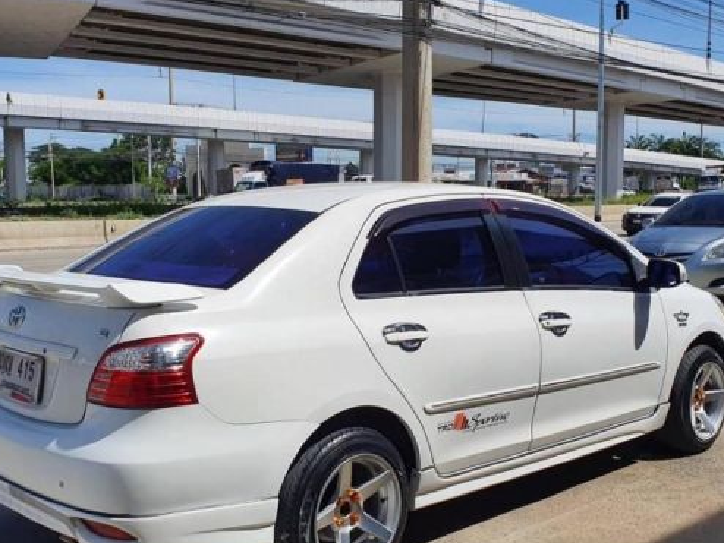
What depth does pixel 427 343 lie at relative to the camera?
3796 mm

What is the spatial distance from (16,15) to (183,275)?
2950 cm

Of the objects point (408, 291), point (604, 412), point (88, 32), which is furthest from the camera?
point (88, 32)

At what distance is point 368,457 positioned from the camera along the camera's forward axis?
3.59 metres

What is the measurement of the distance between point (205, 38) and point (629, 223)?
19.0 m

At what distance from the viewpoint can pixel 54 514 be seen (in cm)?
324

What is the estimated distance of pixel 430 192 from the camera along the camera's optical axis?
4272mm

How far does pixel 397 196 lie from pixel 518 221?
2.45 feet

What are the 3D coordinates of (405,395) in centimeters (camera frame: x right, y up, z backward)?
(18, -51, -369)

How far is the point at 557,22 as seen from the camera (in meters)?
43.0

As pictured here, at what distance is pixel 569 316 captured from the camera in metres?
4.48

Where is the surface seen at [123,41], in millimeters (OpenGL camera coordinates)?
(-9905, 9569, -37322)

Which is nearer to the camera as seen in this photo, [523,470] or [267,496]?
[267,496]

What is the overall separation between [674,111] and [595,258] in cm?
6519

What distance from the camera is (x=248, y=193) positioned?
15.1ft

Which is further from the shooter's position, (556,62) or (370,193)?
(556,62)

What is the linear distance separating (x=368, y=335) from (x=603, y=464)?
240 centimetres

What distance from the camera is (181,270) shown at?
382 cm

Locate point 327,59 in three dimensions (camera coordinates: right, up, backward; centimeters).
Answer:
(-158, 970, -4113)

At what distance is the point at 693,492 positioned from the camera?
488 cm

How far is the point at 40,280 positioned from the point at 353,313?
1.27 meters

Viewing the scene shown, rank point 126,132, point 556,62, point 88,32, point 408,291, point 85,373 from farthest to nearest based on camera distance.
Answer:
1. point 126,132
2. point 556,62
3. point 88,32
4. point 408,291
5. point 85,373

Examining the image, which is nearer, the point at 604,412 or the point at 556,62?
the point at 604,412
